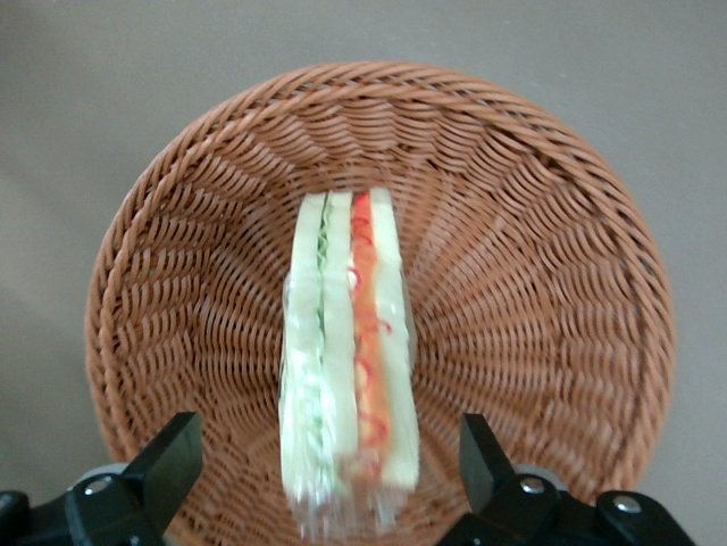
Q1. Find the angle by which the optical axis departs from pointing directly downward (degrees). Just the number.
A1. 10

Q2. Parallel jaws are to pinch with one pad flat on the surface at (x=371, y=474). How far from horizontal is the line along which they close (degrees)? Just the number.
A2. 64

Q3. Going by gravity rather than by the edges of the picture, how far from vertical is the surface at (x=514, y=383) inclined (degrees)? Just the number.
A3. 89

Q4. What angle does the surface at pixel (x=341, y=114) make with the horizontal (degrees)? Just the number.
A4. 60

